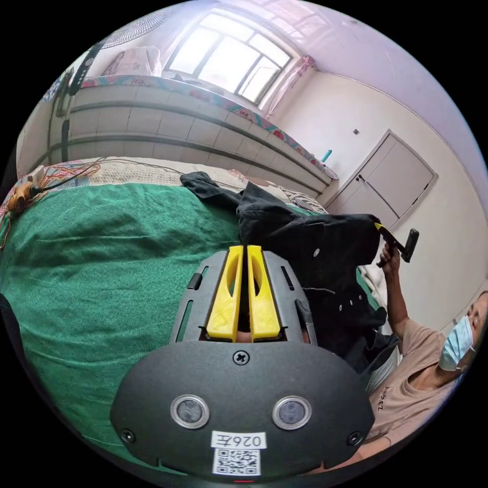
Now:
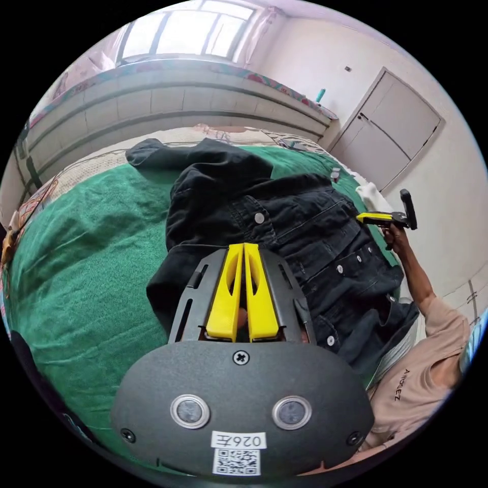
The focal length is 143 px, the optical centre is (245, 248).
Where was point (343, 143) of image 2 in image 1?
[338, 202]
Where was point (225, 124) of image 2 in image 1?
[244, 169]
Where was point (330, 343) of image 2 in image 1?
hidden
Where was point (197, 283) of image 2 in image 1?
on the gripper
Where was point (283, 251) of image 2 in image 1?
hidden
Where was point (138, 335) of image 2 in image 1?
hidden
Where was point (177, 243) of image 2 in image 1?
hidden
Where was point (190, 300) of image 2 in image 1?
on the gripper
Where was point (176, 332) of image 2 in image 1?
on the gripper
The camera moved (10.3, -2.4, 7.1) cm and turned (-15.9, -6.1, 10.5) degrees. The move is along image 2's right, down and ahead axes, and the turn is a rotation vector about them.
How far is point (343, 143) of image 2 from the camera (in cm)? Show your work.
Same point in image 1: (338, 202)
Lens distortion: too large to triangulate
Depth ≈ 142.9 cm
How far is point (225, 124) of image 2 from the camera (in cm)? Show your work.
Same point in image 1: (244, 169)
Lens distortion: too large to triangulate
Depth ≈ 86.7 cm
